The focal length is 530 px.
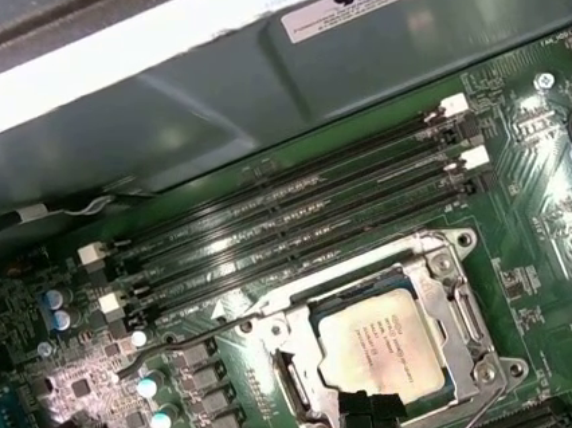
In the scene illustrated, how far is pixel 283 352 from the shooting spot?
21.3 centimetres

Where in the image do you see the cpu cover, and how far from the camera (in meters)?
[453, 283], 0.201 meters

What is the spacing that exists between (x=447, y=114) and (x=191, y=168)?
10.2 centimetres

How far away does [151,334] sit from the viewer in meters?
0.22

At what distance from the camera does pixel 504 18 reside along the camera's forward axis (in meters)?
0.16

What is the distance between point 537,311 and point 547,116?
7.8 centimetres

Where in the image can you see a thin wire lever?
(199,334)

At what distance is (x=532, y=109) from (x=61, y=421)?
0.759 ft

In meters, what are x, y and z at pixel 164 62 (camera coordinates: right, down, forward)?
(-0.015, -0.019, 0.068)

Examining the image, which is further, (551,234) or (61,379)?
(61,379)

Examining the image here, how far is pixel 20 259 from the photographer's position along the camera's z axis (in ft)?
0.76

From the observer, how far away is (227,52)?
4.03 inches

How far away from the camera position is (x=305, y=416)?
21.2 centimetres

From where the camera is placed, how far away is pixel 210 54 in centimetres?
9.9

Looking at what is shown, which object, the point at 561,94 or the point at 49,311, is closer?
the point at 561,94

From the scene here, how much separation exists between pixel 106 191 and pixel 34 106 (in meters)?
0.14

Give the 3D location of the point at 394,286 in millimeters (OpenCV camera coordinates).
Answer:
(42, 28, 204)

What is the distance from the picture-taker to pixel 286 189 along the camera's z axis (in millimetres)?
213

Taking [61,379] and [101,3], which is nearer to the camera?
[101,3]
